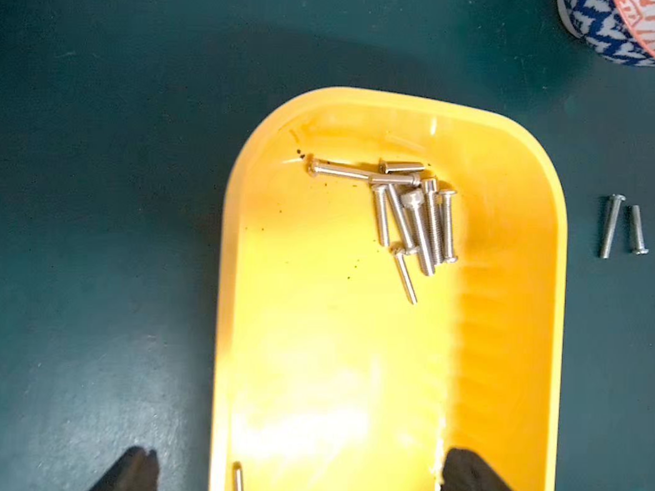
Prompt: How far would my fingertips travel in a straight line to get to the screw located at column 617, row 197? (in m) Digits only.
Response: 0.296

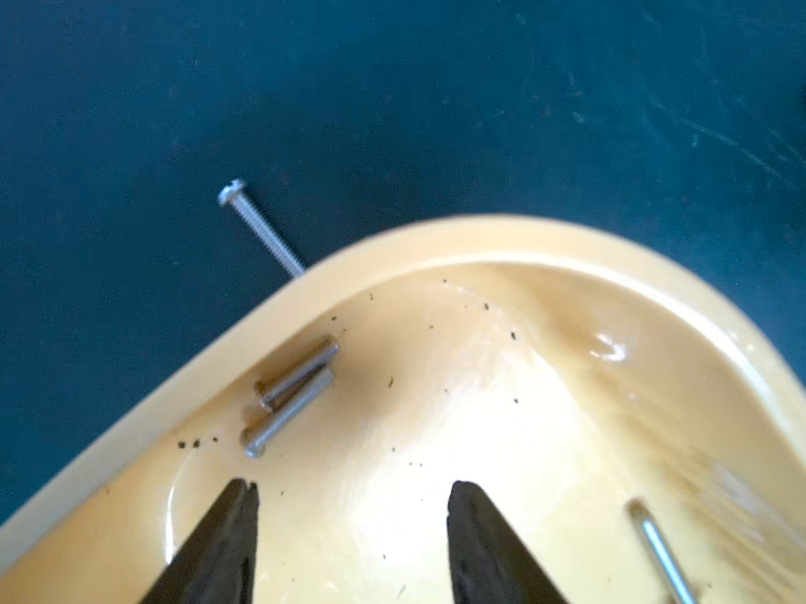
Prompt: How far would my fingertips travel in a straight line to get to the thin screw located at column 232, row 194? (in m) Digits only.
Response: 0.082

